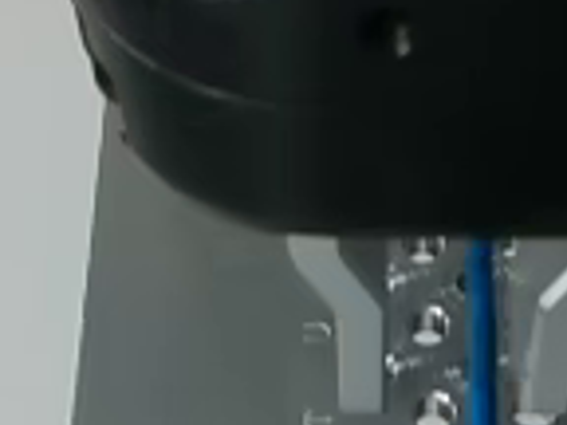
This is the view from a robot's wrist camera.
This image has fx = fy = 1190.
the spot at pixel (194, 336) vs the spot at pixel (45, 33), which is further away
The spot at pixel (45, 33)

Is it the spot at pixel (198, 352) or the spot at pixel (29, 127) that's closer to the camera?
The spot at pixel (198, 352)

I'd like the distance from the camera to the spot at pixel (37, 316). No need to be exact. Write numbers in words.
Twenty-six centimetres

Tell me how far into the scene the spot at pixel (159, 324) sits, measured from the camera. No need to be exact. Write numbers in words.
Twenty-five centimetres

Judging from the image, how far is the spot at pixel (45, 33) from the spot at pixel (41, 419)? No need to be exact. Write numbers in words.
Eleven centimetres

Work out how far the spot at pixel (41, 419) is from the camera's viewpoint. No need to be exact. Write numbers in words.
Twenty-four centimetres

